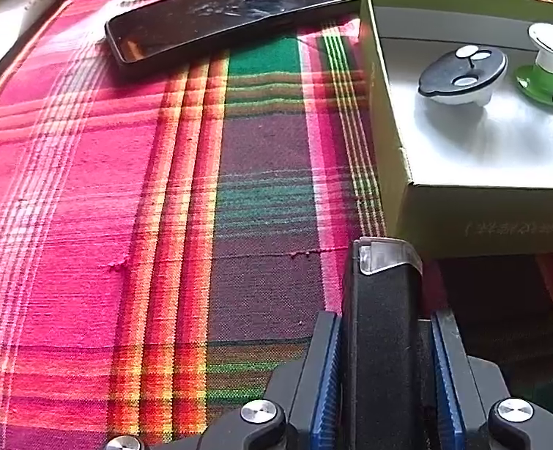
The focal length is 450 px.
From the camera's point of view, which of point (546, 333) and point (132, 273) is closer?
point (546, 333)

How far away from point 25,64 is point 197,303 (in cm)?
21.7

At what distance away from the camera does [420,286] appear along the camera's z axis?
0.112 metres

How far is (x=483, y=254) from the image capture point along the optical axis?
5.46 inches

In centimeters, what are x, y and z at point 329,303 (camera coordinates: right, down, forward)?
(1.6, 2.4, 14.0)

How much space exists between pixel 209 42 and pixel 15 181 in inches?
4.78

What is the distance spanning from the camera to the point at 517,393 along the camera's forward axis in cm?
11.4

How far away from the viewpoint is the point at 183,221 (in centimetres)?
16.4

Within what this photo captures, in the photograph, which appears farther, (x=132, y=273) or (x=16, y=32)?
(x=16, y=32)

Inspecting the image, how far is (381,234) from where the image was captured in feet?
0.506

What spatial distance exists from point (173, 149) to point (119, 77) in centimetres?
7.3

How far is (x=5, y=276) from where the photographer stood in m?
0.153

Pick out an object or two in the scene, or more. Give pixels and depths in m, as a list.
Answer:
- black lighter (383, 356): 0.099 m
- plaid cloth (90, 224): 0.165 m

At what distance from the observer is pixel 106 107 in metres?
0.209

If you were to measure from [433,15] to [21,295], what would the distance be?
0.770ft

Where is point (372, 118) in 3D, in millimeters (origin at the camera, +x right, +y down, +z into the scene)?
(38, -44, 177)

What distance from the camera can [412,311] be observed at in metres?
0.105

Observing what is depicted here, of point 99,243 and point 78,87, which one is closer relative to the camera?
point 99,243
